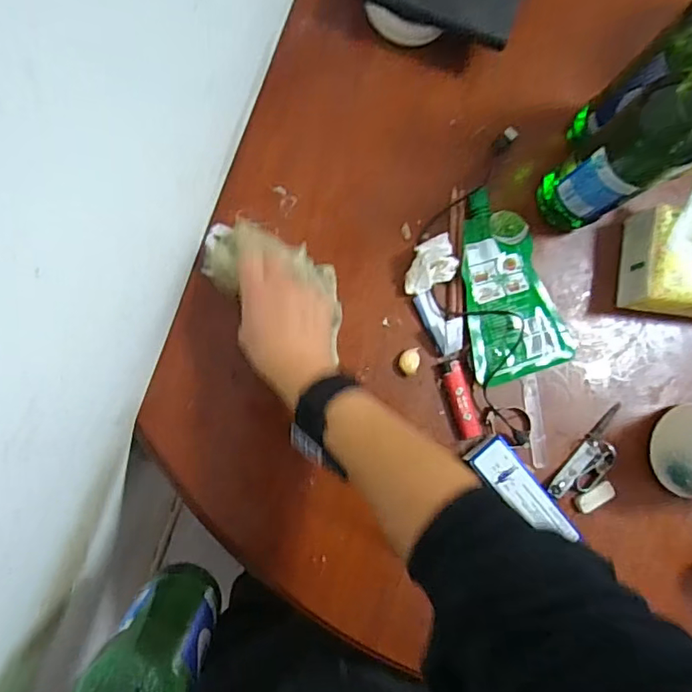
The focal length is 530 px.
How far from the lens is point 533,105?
59.6 centimetres

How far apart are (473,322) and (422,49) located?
0.913ft

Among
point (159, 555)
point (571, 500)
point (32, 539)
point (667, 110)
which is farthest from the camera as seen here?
point (159, 555)

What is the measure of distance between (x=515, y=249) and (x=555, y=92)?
166 millimetres

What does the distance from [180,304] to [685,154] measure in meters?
0.435

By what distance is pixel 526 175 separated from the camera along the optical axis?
0.596 metres

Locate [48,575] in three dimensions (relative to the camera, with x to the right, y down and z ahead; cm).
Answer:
(-23.3, 17.9, 37.7)

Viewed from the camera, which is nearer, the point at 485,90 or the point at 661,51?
the point at 661,51

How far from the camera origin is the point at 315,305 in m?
0.474

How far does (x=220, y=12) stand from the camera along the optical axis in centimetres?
45.2

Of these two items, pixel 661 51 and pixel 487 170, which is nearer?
pixel 661 51

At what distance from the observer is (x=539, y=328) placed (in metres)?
0.559

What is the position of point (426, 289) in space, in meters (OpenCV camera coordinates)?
(0.078, -0.050, 0.546)

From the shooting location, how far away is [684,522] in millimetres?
558

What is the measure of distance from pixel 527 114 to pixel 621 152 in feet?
0.493

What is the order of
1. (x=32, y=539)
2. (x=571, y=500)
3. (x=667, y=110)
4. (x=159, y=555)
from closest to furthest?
(x=32, y=539)
(x=667, y=110)
(x=571, y=500)
(x=159, y=555)

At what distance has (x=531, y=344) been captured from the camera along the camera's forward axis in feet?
1.842

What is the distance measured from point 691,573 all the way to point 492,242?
1.359ft

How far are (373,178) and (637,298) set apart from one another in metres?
0.292

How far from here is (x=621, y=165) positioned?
0.477m

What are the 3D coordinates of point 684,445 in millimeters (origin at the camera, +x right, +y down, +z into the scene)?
(328, 102, 527)

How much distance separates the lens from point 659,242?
544 mm

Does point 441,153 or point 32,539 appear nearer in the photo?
point 32,539
